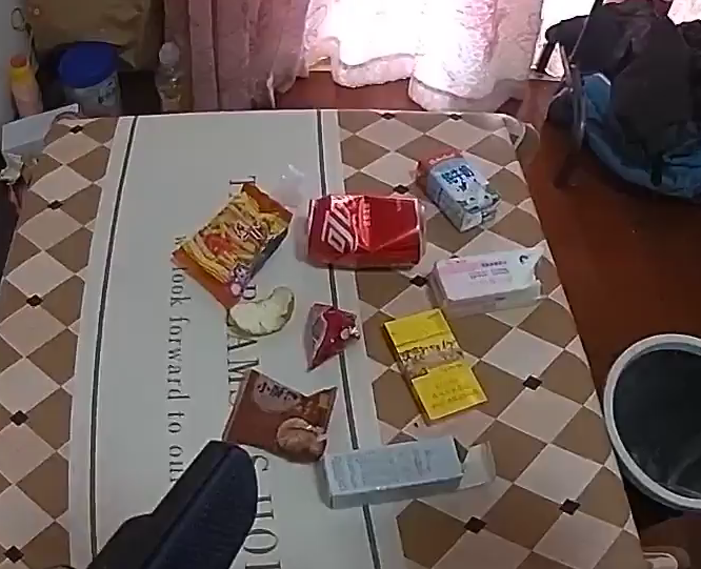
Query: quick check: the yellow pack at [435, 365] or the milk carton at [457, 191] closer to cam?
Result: the yellow pack
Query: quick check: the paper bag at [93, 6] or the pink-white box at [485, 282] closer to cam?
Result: the pink-white box
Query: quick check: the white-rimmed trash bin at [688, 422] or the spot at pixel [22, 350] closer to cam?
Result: the spot at pixel [22, 350]
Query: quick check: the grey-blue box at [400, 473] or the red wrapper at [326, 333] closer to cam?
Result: the grey-blue box
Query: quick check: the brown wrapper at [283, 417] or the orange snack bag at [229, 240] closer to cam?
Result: the brown wrapper
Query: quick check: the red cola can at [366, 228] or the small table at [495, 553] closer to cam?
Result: the small table
